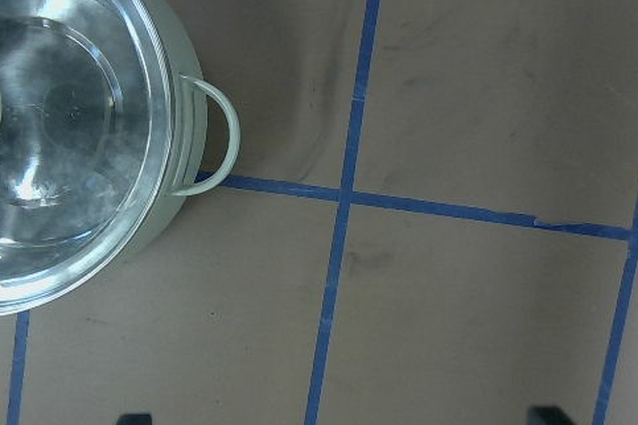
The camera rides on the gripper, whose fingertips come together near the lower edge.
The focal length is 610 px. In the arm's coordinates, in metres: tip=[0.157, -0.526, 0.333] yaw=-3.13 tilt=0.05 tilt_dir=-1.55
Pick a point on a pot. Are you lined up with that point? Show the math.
Pot: pixel (182, 131)
Where the gripper would land: (306, 249)
Gap right in the image ≈ -0.074 m
Gap up in the image ≈ 0.088 m
Image right, in the arm's axes = (cos(yaw), sin(yaw)) = (cos(-3.13), sin(-3.13)) = (-1.000, -0.012)
Image up, in the arm's axes = (-sin(yaw), cos(yaw)) = (0.012, -1.000)
Move = gap right · image right + gap up · image up = -0.074 · (-1.000, -0.012) + 0.088 · (0.012, -1.000) = (0.075, -0.087) m
Goal = tip + move = (0.157, -0.526) + (0.075, -0.087) = (0.232, -0.613) m
Length of the move = √(0.075² + (-0.087)²) = 0.115 m
Lined up (within 0.02 m)? 0.115 ≥ 0.02, so no
